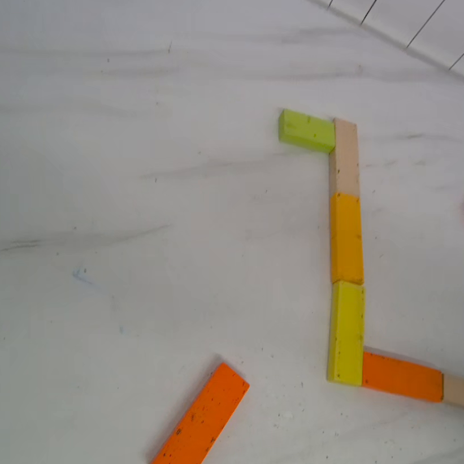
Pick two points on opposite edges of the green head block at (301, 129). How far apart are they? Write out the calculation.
Actual size ≈ 6.2 cm
Edge pixels: (279, 124), (335, 139)
Apparent size = √((335 - 279)² + (139 - 124)²) = 58 px
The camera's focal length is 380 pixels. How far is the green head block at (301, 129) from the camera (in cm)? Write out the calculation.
Distance = focal length × actual size / apparent size = 380 × 6.2 / 58 = 40.6 cm
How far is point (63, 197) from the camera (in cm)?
30.9
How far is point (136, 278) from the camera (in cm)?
31.1
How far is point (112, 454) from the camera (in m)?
0.27
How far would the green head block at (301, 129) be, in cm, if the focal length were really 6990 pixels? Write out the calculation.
Distance = focal length × actual size / apparent size = 6990 × 6.2 / 58 = 747.2 cm
